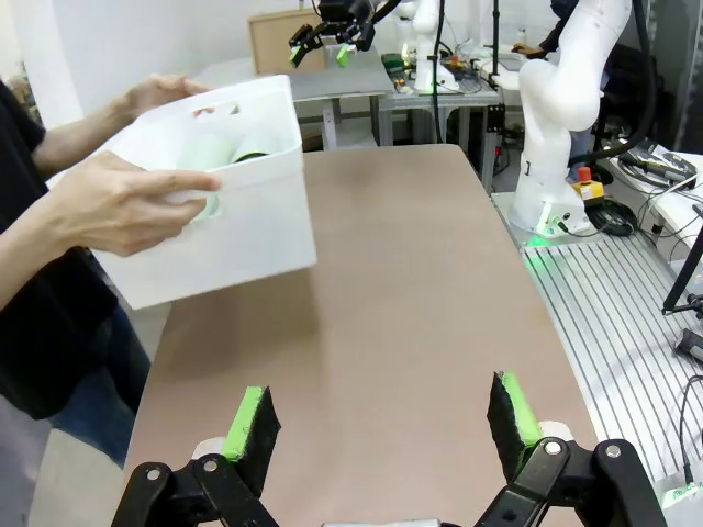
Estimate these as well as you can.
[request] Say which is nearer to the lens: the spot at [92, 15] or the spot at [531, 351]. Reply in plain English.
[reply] The spot at [92, 15] and the spot at [531, 351] differ in depth, and the closer of them is the spot at [531, 351].
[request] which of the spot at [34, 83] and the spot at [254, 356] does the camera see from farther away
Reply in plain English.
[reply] Checking the spot at [34, 83] against the spot at [254, 356], the farther from the camera turns out to be the spot at [34, 83].
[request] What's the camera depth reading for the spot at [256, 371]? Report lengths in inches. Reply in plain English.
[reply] The photo places the spot at [256, 371] at a depth of 20.7 in.
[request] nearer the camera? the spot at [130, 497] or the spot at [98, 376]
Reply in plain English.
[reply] Comparing the spot at [130, 497] with the spot at [98, 376], the nearer to the camera is the spot at [130, 497].
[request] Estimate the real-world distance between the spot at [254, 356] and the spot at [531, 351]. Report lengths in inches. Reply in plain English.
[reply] The estimated distance from the spot at [531, 351] to the spot at [254, 356] is 15.4 in.
